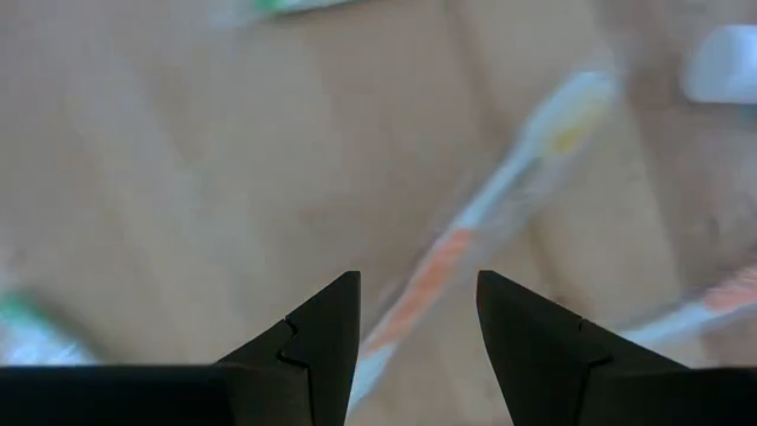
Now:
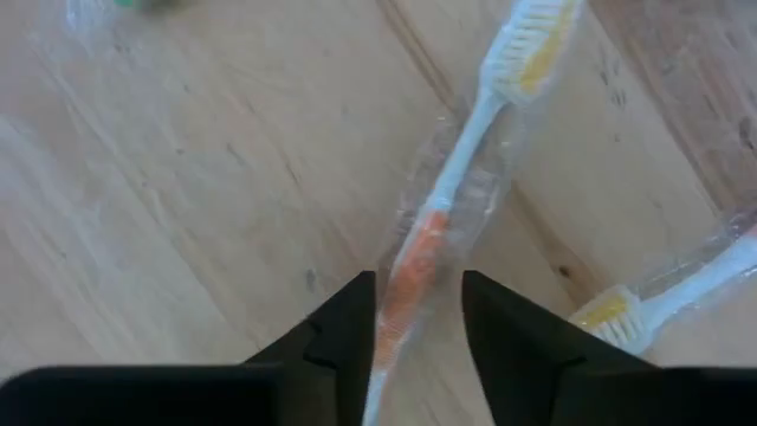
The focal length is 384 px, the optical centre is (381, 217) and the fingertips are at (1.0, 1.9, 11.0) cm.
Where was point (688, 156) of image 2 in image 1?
[668, 233]
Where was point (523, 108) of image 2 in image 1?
[551, 163]
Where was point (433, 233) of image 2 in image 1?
[457, 245]
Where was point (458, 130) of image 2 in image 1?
[497, 167]
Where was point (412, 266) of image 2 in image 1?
[433, 269]
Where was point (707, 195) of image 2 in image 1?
[677, 266]
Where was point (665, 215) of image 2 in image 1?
[643, 274]
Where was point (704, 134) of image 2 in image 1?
[681, 218]
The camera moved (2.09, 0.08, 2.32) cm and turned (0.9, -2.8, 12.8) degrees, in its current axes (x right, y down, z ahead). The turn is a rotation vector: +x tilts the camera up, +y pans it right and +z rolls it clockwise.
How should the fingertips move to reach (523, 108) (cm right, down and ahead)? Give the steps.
Match in image 1: (551, 163)
Lens distortion: small
Corrected for the turn = (551, 163) rotated by (-0.9, 2.8, -12.8) degrees = (557, 129)
Disparity in x = 557 - 523 = 34 px
Pixels from centre = 557 - 381 = 176 px
Depth = (focal length * move right - pixels from centre * move ahead) / disparity = (384 * 2.09 - 176 * 2.32) / 34 = (802.56 - 408.32) / 34 = 394.24 / 34 = 11.6 cm
Right of the camera = (x - centre x) * depth / focal length = (523 - 381) * 11.6 / 384 = 4.3 cm
Down from the camera = (y - centre y) * depth / focal length = (108 - 217) * 11.6 / 384 = -3.3 cm
Offset = (right, down, depth) - fingertips = (4.3, -3.3, 11.6) - (1.0, 1.9, 11.0) = (3.3, -5.2, 0.6) cm
Between the fingers? no
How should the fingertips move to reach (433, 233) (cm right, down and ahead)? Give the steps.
Match in image 1: (457, 245)
Lens distortion: small
Corrected for the turn = (457, 245) rotated by (-0.9, 2.8, -12.8) degrees = (482, 232)
Disparity in x = 482 - 433 = 49 px
Pixels from centre = 482 - 381 = 101 px
Depth = (focal length * move right - pixels from centre * move ahead) / disparity = (384 * 2.09 - 101 * 2.32) / 49 = (802.56 - 234.32) / 49 = 568.24 / 49 = 11.6 cm
Right of the camera = (x - centre x) * depth / focal length = (433 - 381) * 11.6 / 384 = 1.6 cm
Down from the camera = (y - centre y) * depth / focal length = (233 - 217) * 11.6 / 384 = 0.5 cm
Offset = (right, down, depth) - fingertips = (1.6, 0.5, 11.6) - (1.0, 1.9, 11.0) = (0.6, -1.4, 0.6) cm
Between the fingers? maybe
